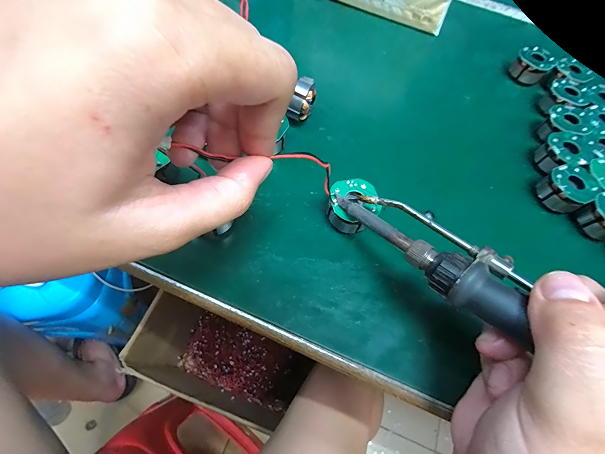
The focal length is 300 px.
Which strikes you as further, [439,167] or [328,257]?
[439,167]

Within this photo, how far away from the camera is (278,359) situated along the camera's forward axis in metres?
0.779

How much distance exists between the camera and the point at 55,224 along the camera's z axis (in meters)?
0.064

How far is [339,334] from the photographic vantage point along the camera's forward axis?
0.546 feet

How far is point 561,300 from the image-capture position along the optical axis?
0.101 m

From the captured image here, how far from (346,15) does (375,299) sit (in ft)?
0.982

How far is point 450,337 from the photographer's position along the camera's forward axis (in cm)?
17.2

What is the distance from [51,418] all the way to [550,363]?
104.5cm

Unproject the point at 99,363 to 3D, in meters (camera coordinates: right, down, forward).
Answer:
(-0.414, 0.277, 0.621)

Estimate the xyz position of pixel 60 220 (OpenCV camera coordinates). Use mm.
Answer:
(-51, -1, 64)

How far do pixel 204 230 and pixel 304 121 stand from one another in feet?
0.548

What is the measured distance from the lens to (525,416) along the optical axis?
101mm

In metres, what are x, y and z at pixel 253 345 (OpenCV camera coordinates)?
(-0.124, 0.299, 0.768)

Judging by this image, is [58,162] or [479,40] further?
[479,40]

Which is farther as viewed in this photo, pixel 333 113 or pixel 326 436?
pixel 326 436

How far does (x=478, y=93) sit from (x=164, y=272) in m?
0.302

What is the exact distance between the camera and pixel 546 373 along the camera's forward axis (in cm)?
9.6

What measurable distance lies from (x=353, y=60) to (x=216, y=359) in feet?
2.520

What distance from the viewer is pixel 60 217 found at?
64mm

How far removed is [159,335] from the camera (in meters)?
0.631

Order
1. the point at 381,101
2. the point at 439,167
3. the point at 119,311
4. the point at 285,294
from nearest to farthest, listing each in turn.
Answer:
the point at 285,294, the point at 439,167, the point at 381,101, the point at 119,311

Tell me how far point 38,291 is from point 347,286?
0.533 meters

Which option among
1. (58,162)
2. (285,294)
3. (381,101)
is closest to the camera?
(58,162)
